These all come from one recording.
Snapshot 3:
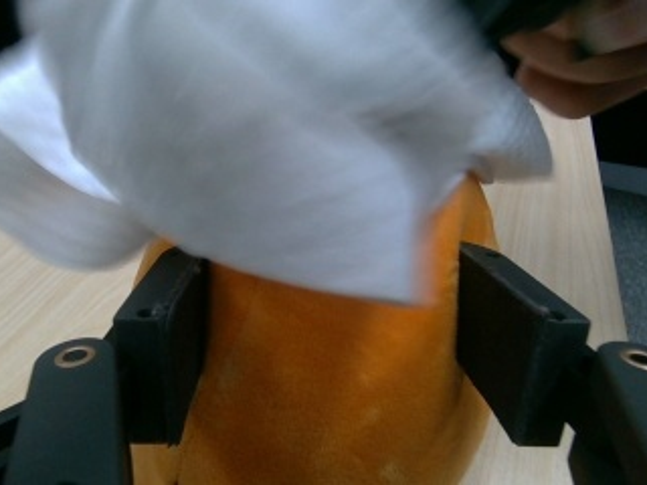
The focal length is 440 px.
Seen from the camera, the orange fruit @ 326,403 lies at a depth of 8.0 centimetres.
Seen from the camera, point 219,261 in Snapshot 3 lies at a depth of 8.4 centimetres.
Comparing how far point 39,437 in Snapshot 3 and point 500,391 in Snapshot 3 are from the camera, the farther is point 500,391 in Snapshot 3.
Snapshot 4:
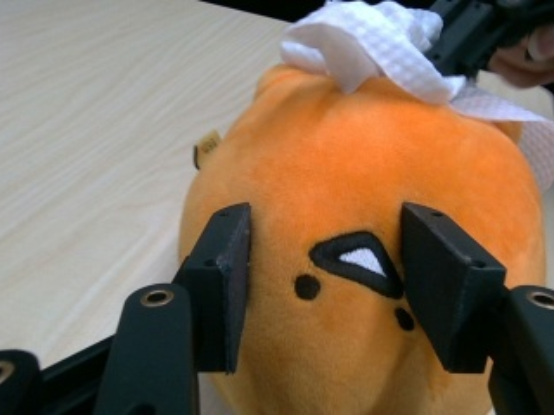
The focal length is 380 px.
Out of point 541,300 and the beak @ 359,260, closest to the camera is point 541,300.
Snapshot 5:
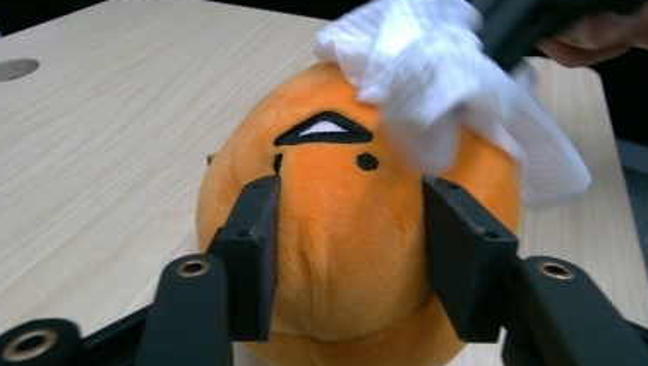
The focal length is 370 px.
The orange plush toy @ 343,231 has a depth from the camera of 8.5 centimetres.
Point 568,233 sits 21.1 centimetres from the camera.
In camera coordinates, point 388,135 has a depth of 9.6 centimetres.
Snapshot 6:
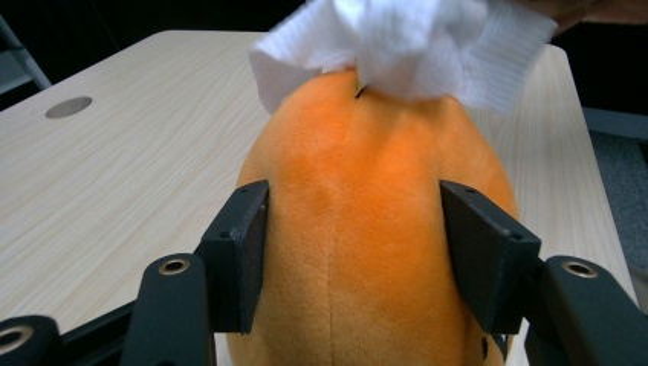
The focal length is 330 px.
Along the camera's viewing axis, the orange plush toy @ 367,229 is 8.1 centimetres out.
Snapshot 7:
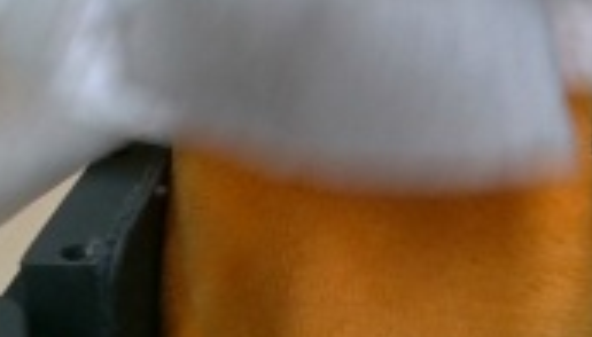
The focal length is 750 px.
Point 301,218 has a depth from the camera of 9.0 centimetres.
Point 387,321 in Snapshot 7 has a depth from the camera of 8.2 centimetres.
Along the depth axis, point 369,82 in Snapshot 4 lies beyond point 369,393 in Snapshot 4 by 3.4 centimetres.
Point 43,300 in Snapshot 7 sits 6.7 centimetres from the camera.
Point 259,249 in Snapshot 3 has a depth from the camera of 8.1 centimetres.
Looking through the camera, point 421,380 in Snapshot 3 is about 8.4 centimetres away.
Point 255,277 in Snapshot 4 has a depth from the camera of 9.2 centimetres.
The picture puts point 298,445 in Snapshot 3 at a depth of 8.0 centimetres.
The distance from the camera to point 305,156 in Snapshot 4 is 10.1 centimetres.
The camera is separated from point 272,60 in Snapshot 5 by 36.3 centimetres.
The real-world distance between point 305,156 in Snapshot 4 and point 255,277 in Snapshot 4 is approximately 3.5 centimetres.
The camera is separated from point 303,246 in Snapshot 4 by 9.1 centimetres.
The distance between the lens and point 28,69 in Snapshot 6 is 152.1 centimetres.
